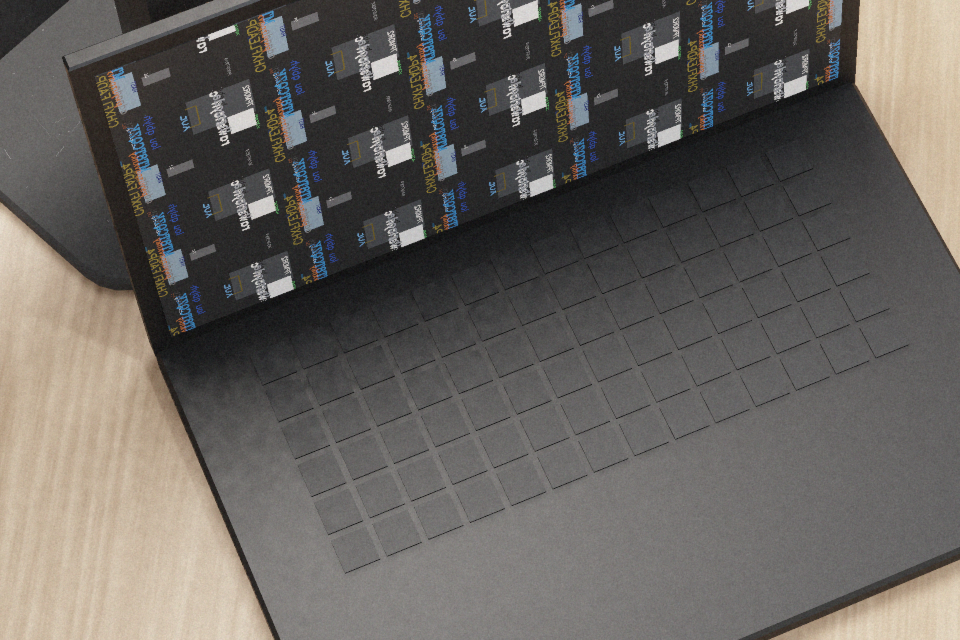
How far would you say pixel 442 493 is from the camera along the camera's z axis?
1296mm

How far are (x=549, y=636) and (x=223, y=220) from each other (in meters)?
0.22

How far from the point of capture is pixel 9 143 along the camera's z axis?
1380mm

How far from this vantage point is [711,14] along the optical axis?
4.243 feet

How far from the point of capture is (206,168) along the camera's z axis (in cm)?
123.7

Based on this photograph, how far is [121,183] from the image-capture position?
122.3 centimetres

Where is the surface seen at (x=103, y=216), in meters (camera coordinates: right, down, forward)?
(-0.168, -0.046, 1.362)

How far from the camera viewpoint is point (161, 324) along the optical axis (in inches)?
51.71

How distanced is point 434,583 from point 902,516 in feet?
0.65

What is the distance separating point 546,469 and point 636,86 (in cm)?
16.9

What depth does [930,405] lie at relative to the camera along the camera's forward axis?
1.31m

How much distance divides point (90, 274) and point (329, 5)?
225 millimetres

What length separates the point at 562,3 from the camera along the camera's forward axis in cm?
124.5

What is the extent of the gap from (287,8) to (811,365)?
29.3 cm

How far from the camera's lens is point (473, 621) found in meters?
1.27

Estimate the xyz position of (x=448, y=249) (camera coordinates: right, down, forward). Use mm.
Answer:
(-14, -31, 1348)

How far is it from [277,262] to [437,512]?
128 mm

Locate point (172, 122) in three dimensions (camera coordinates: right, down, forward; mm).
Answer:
(-121, -78, 1204)
